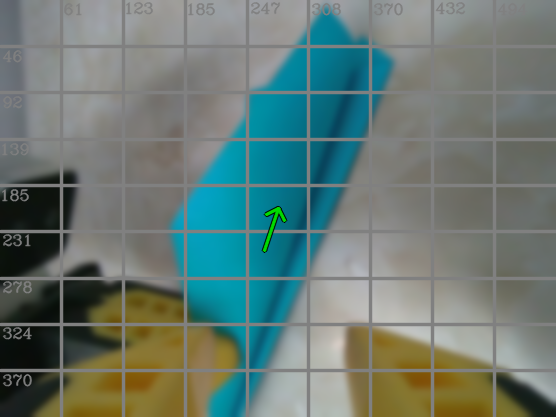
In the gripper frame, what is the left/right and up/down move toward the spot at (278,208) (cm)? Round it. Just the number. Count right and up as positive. (+0, +2)
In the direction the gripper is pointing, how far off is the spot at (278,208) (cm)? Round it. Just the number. 5
